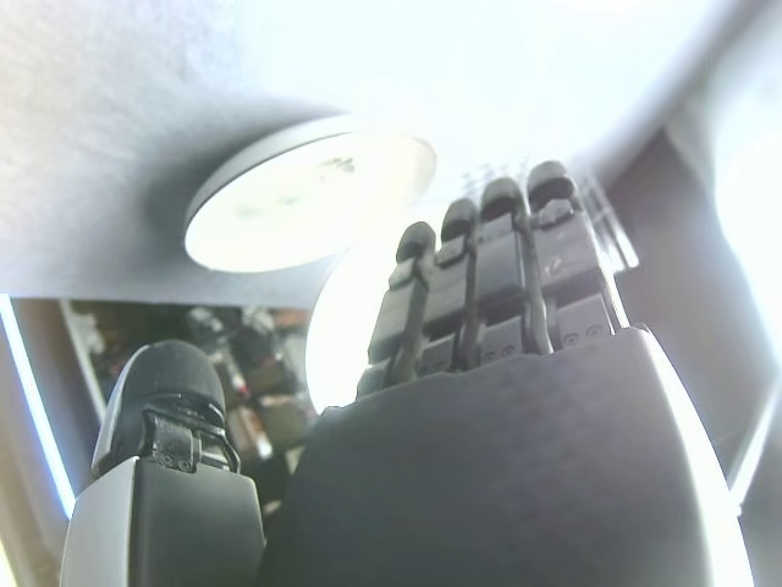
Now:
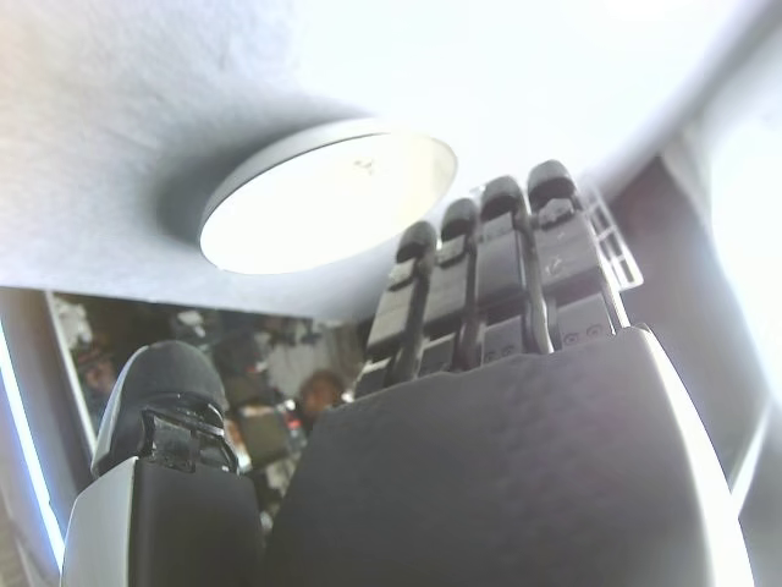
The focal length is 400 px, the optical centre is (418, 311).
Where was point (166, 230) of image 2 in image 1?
[155, 236]
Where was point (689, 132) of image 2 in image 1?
[692, 105]
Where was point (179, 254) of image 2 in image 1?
[171, 258]
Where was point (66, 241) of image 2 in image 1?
[60, 252]
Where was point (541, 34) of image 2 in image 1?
[513, 19]
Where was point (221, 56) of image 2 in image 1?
[181, 69]
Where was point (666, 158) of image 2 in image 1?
[670, 132]
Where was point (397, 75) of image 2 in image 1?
[365, 71]
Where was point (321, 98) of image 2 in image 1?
[290, 100]
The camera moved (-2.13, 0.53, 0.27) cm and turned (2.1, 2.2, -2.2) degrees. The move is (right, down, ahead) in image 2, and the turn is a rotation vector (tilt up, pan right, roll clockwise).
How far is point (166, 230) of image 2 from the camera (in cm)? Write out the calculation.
Match in image 1: (155, 236)
Lens distortion: small
Corrected for the turn = (155, 236) rotated by (-2.1, -2.2, 2.2) degrees = (137, 239)
Shift in x = 137 − 166 = -29 px
Pixels from centre = 137 − 418 = -281 px
Depth = (focal length × move right − pixels from centre × move ahead) ÷ shift = (400 × (-2.13) − (-281) × 0.27) ÷ (-29) = (-852 − (-75.87)) ÷ (-29) = -776.13 ÷ (-29) = 26.8 cm
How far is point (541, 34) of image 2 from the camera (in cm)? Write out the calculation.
Match in image 1: (513, 19)
Lens distortion: small
Corrected for the turn = (513, 19) rotated by (-2.1, -2.2, 2.2) degrees = (505, 47)
Shift in x = 505 − 541 = -36 px
Pixels from centre = 505 − 418 = 87 px
Depth = (focal length × move right − pixels from centre × move ahead) ÷ shift = (400 × (-2.13) − 87 × 0.27) ÷ (-36) = (-852 − 23.49) ÷ (-36) = -875.49 ÷ (-36) = 24.3 cm
